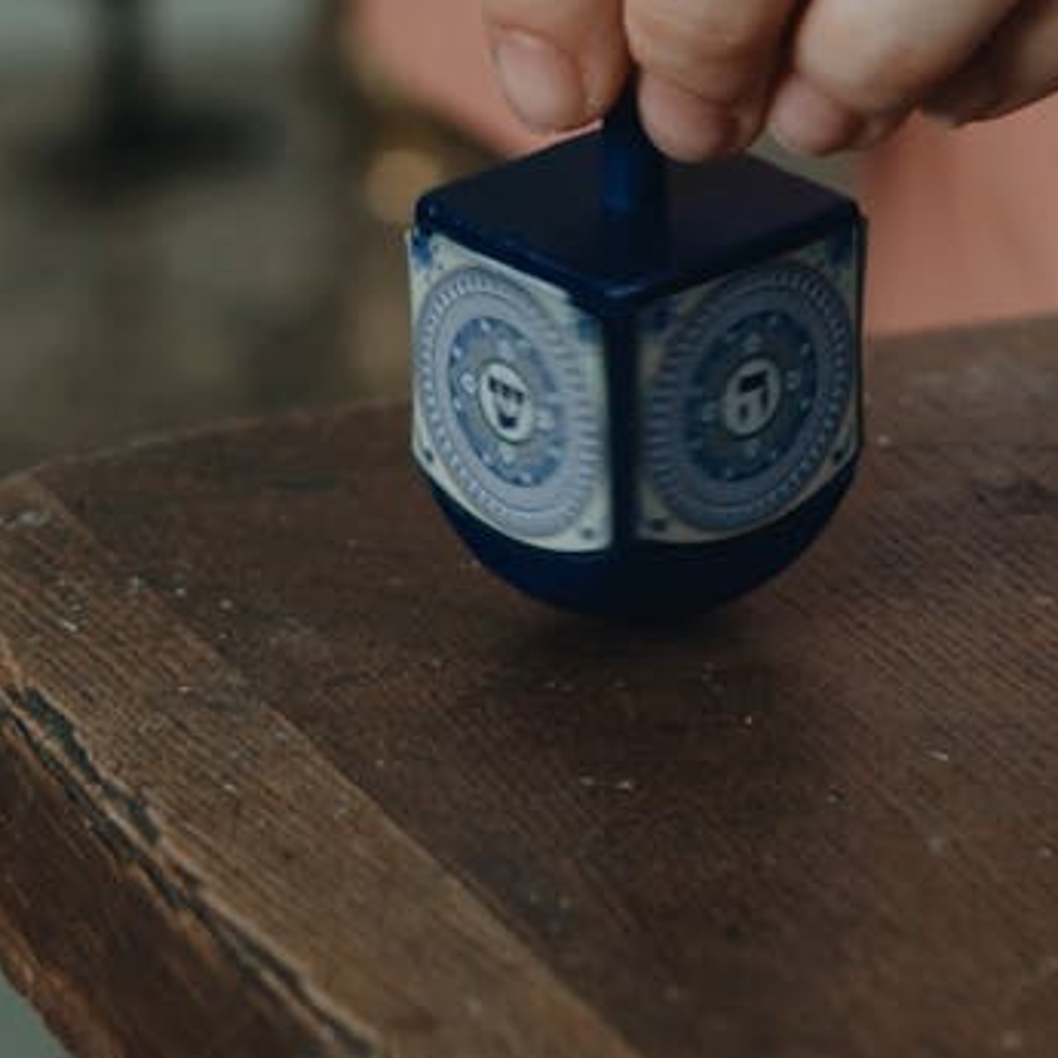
As the crow flies, the spot at (345, 943) to the blue dreidel at pixel (636, 366) is 6cm.
The segment joining the spot at (4, 10) and the spot at (289, 992) has a length of 77cm.
Weighing the spot at (345, 943) against the spot at (4, 10) for camera distance, the nearer is the spot at (345, 943).
The camera is separated from the blue dreidel at pixel (636, 366) by 53cm.
As far as I can tell, the spot at (289, 992) is 49cm from the camera.
As far as I can tell, the spot at (838, 936) is 50cm from the camera.
